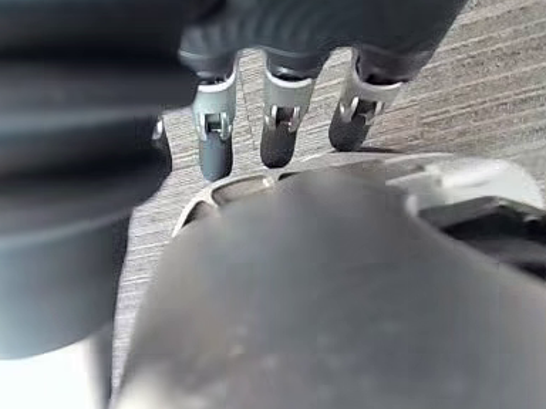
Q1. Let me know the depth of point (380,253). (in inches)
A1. Close to 3.6in.

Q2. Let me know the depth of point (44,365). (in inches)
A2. Close to 2.2in.

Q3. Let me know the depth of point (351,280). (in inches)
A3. Close to 3.3in.

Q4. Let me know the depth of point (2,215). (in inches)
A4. Close to 1.7in.

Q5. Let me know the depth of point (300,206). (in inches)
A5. Close to 4.5in.

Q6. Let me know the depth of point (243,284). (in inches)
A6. Close to 3.2in.

